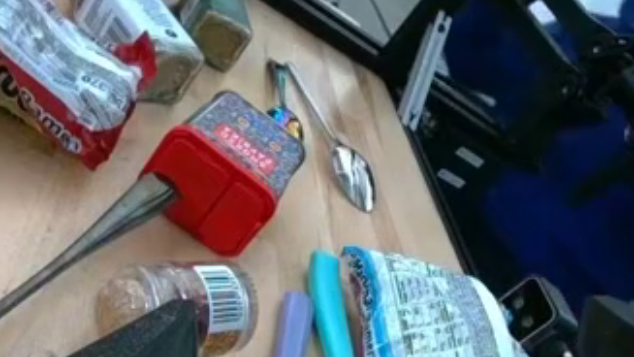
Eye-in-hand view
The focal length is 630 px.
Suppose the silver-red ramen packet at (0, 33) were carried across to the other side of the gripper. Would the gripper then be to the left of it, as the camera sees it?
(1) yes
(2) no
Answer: 1
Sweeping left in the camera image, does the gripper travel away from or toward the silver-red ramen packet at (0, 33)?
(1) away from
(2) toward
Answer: 2
